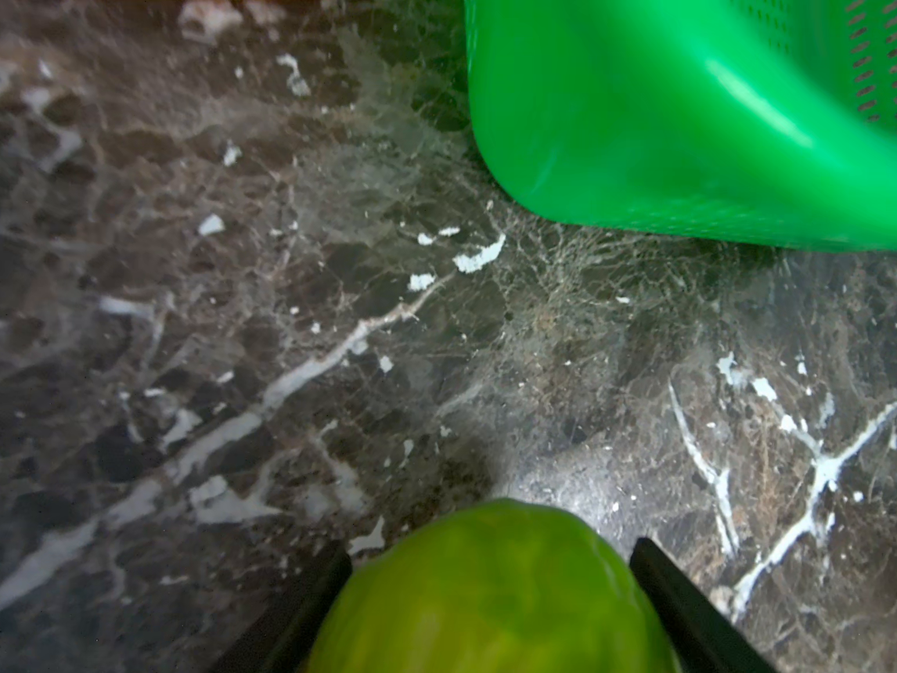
- What's the distance from the claw tips to the marble (mm)? Digits only.
= 79
- fingertips to the green basket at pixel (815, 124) under 55 millimetres?
= Nope
